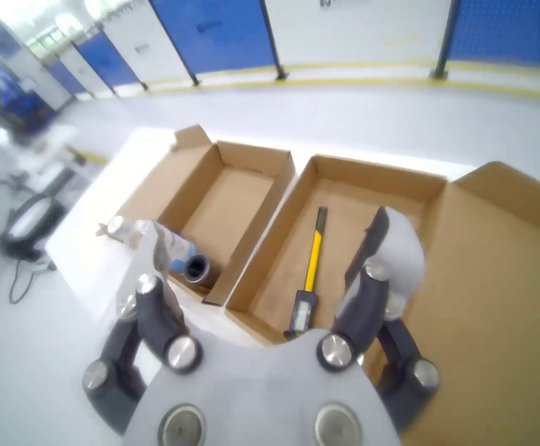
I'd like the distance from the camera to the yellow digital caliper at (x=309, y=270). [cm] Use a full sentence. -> The yellow digital caliper at (x=309, y=270) sits 33.6 cm from the camera.
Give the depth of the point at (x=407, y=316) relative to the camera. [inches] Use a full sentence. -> The point at (x=407, y=316) sits 8.7 in from the camera.
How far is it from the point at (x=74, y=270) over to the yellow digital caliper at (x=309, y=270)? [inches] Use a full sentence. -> The vector from the point at (x=74, y=270) to the yellow digital caliper at (x=309, y=270) has a length of 26.1 in.
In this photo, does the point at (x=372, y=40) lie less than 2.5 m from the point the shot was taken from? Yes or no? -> yes
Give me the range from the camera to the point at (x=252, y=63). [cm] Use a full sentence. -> Looking through the camera, the point at (x=252, y=63) is about 236.6 cm away.
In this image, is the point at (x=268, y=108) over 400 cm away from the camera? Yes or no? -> no
